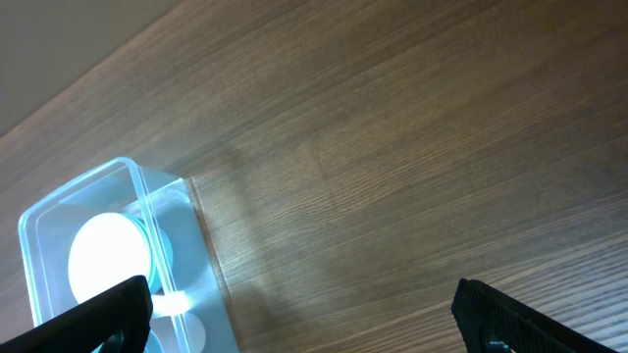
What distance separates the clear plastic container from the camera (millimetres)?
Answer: 326
